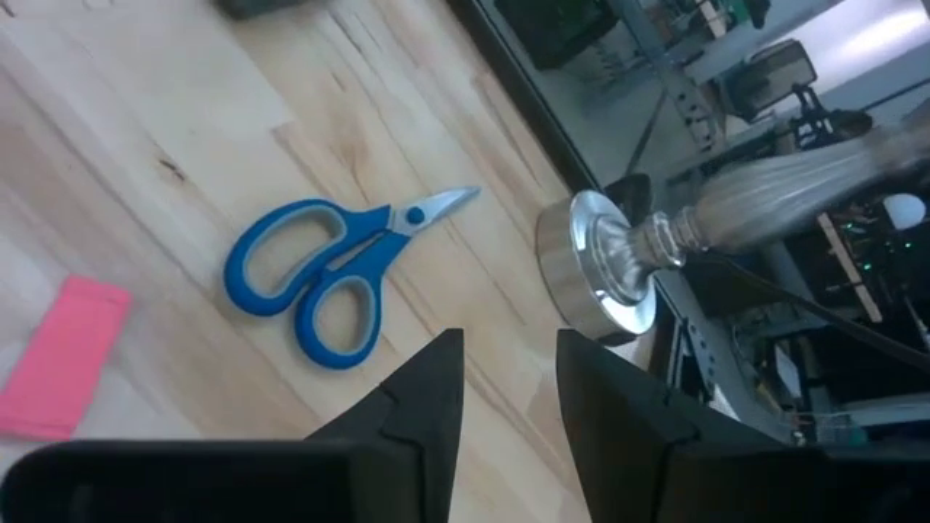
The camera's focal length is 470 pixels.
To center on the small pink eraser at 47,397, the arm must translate left.
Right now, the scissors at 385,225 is 16 cm from the gripper tips.
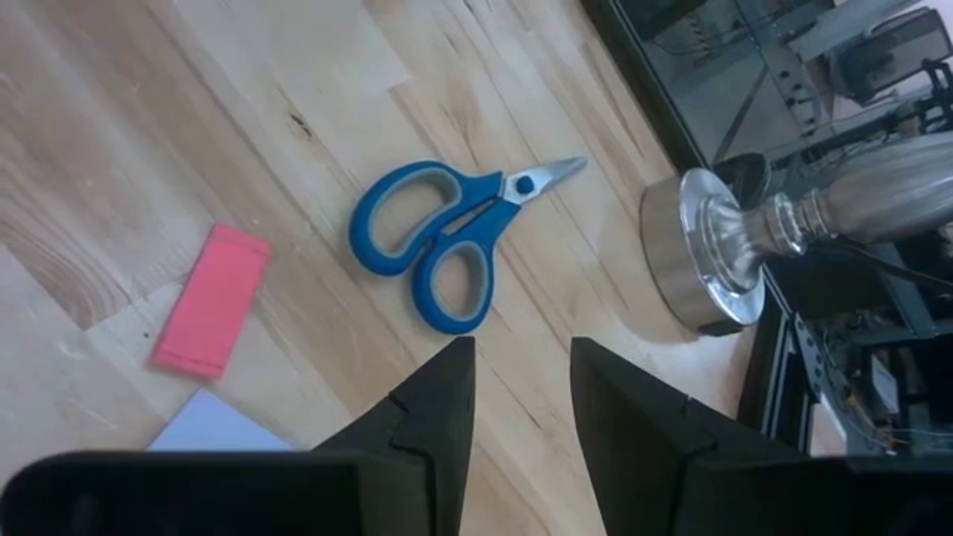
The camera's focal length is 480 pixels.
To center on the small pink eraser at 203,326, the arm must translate left.
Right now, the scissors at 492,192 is 15 cm from the gripper tips.
